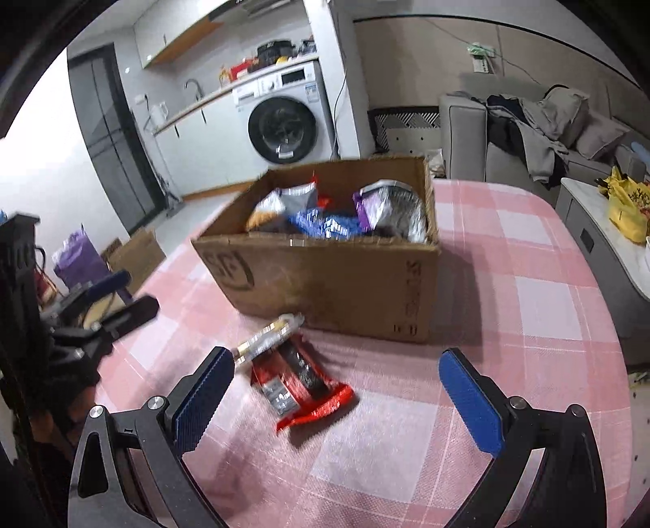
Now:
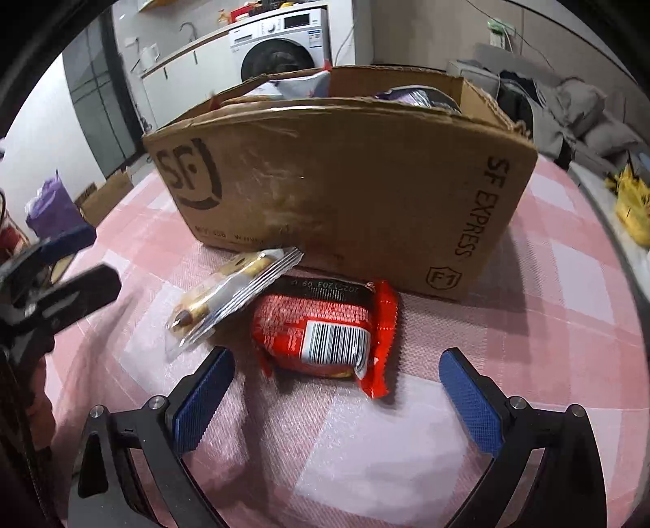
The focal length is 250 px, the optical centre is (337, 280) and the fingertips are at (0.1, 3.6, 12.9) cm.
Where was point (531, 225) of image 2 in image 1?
[498, 267]
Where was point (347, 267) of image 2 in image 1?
[343, 327]
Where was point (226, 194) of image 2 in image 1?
[257, 283]
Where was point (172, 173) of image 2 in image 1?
[216, 267]
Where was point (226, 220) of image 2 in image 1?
[258, 298]
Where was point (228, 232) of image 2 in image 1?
[260, 305]
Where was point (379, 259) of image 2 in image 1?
[362, 322]
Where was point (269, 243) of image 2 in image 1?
[286, 311]
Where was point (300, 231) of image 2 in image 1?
[309, 306]
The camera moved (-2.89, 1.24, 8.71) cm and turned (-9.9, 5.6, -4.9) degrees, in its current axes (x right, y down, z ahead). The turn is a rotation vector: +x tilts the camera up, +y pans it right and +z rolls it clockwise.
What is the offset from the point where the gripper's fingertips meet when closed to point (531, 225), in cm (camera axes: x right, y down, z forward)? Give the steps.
In image 1: (498, 267)
Lens distortion: too large to triangulate
Depth by eye ~ 21.6 cm
Right of the camera ~ 22.2 cm
Down from the camera ~ -6.3 cm
From the fingertips = (right, down, depth) - fingertips = (22.2, -6.3, 21.6) - (0.1, 3.6, 12.9) = (22.1, -9.9, 8.7) cm
Between the fingers? no
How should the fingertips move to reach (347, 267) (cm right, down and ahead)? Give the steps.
In image 1: (343, 327)
Lens distortion: small
Corrected for the turn = (343, 327) rotated by (9.9, -5.6, 4.9) degrees = (316, 283)
Disparity in x = 316 - 347 = -31 px
Pixels from centre = 316 - 337 = -21 px
Depth = (focal length * move right - pixels from centre * move ahead) / disparity = (250 * (-2.89) - (-21) * 8.71) / (-31) = (-722.5 - (-182.91)) / (-31) = -539.59 / (-31) = 17.4 cm
Right of the camera = (x - centre x) * depth / focal length = (347 - 337) * 17.4 / 250 = 0.7 cm
Down from the camera = (y - centre y) * depth / focal length = (267 - 280) * 17.4 / 250 = -0.9 cm
From the fingertips = (right, down, depth) - fingertips = (0.7, -0.9, 17.4) - (0.1, 3.6, 12.9) = (0.6, -4.5, 4.5) cm
Between the fingers? no
